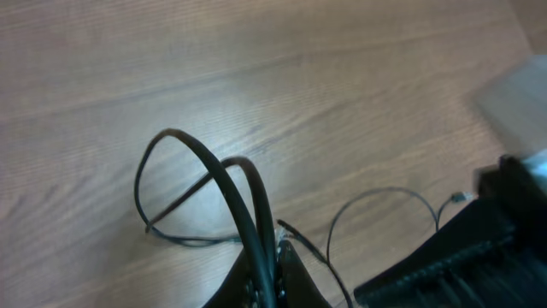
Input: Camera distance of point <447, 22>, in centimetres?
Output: 61.9 centimetres
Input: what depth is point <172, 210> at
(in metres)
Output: 0.361 metres
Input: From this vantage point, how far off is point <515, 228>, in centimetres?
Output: 10.8 centimetres
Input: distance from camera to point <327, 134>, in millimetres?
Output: 459 millimetres
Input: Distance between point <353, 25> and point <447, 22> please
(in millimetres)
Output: 261 millimetres
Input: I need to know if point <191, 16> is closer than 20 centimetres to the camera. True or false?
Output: false
